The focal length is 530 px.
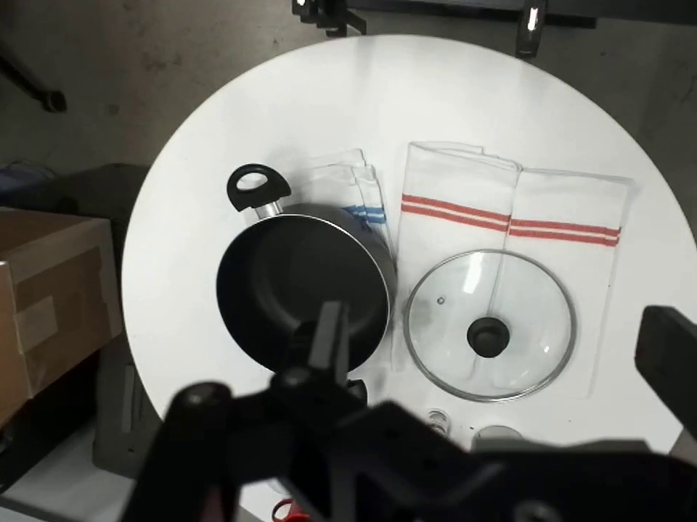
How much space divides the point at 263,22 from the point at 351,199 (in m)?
0.890

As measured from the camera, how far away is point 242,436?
108mm

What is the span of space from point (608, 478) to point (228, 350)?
888 mm

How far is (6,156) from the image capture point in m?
1.830

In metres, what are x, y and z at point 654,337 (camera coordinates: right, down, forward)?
(0.087, 0.022, 0.145)

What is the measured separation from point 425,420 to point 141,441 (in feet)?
3.968

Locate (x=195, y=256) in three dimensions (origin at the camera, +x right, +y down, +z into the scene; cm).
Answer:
(-24.6, -0.8, 88.6)

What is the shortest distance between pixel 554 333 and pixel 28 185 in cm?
131.6

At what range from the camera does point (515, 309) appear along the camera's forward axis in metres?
0.759

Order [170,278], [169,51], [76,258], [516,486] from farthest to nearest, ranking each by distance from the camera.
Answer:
[169,51], [76,258], [170,278], [516,486]

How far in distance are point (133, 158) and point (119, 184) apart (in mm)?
268

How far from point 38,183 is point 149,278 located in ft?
2.331

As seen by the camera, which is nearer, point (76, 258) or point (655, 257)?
point (655, 257)

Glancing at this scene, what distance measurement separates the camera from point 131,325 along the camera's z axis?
3.204ft

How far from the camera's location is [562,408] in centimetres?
79.2

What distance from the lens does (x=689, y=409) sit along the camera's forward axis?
12.8 centimetres

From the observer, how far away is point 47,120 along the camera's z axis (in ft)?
5.723

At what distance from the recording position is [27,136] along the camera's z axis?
1783 millimetres

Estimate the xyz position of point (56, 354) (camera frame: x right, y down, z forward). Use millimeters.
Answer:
(-583, 188, 1124)

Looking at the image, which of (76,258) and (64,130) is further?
(64,130)

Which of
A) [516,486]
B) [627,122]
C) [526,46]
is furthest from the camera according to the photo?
[627,122]

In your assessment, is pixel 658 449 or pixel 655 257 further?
pixel 658 449

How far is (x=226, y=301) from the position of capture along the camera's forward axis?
0.796m
